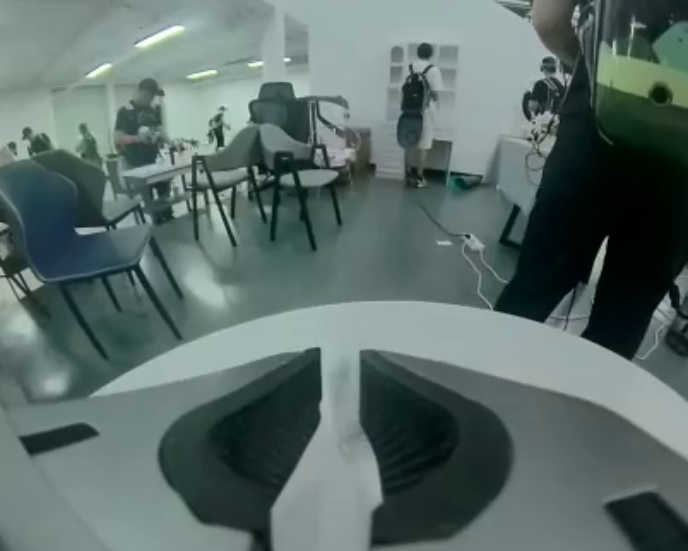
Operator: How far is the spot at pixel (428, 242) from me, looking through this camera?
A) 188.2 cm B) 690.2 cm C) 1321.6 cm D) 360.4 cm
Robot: A
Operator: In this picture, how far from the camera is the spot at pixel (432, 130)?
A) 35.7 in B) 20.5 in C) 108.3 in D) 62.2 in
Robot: C
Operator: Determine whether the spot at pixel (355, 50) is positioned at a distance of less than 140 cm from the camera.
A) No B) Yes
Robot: A
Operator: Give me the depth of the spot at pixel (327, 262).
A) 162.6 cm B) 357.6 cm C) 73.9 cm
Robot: A
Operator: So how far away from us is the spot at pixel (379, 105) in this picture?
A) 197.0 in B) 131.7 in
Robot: B
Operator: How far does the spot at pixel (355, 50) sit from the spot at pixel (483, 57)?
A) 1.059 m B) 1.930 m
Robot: B
